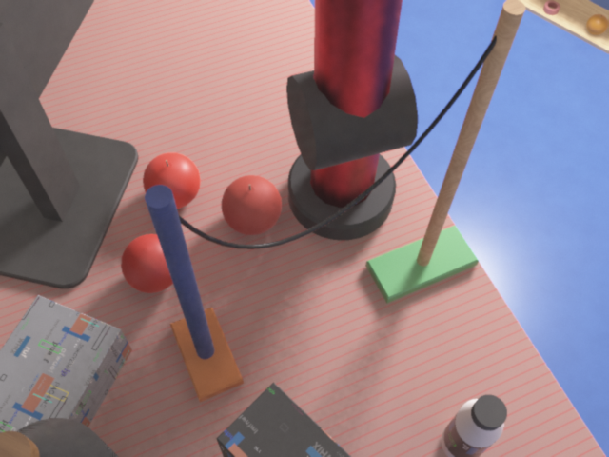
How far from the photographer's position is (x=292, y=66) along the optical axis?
0.989 m

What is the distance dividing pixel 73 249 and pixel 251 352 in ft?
0.827

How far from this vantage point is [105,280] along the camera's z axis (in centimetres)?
80.8

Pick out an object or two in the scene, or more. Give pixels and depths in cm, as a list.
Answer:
- ball (146,265): 74.8 cm

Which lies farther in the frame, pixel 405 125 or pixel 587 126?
pixel 587 126

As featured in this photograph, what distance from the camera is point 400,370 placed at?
29.82 inches

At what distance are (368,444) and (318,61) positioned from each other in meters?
0.398

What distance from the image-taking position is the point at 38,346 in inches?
27.53

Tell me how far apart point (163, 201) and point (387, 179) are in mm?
422

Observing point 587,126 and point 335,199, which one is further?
point 587,126

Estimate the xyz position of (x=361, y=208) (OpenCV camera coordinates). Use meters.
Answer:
(0.069, -0.024, 0.824)

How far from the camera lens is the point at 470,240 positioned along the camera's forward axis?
1.805 metres

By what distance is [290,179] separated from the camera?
0.845 metres

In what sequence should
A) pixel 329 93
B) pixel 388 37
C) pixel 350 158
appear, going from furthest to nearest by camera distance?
pixel 350 158 → pixel 329 93 → pixel 388 37

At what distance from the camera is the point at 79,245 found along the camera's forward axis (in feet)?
2.690

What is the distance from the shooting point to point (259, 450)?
19.55 inches

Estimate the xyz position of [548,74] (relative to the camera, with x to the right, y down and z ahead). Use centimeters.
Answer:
(76.2, -48.0, 211.5)

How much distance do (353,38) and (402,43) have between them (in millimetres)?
1652
